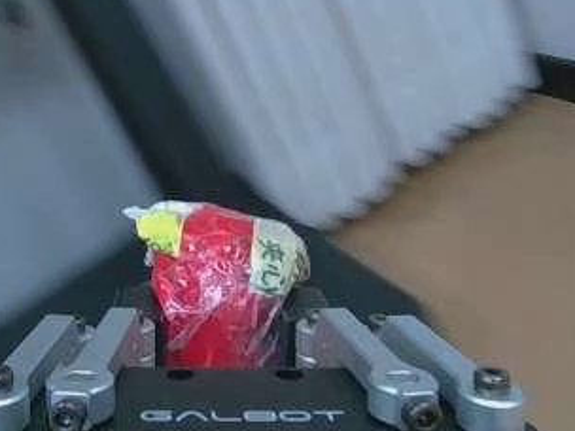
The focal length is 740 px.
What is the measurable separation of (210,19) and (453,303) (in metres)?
0.396

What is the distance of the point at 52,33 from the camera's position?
0.805 m

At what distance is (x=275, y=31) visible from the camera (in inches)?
32.46

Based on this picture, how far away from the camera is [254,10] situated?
0.808 m

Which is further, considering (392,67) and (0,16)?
(392,67)

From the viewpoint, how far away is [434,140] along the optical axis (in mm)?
966

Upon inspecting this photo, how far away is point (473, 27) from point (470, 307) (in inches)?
14.05

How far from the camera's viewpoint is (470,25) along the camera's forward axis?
3.071ft

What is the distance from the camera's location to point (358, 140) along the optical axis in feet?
2.989

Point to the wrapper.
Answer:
(218,280)

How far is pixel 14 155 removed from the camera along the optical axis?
2.766 ft

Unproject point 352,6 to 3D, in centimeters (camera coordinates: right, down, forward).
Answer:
(7.6, -24.4, 86.1)

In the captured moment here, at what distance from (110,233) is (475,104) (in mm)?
493

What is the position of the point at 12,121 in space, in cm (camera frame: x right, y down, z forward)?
(-32.2, -10.9, 82.8)

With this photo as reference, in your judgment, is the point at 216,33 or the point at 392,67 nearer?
the point at 216,33

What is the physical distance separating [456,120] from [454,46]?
0.094 meters

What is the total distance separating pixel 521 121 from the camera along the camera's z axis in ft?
3.414
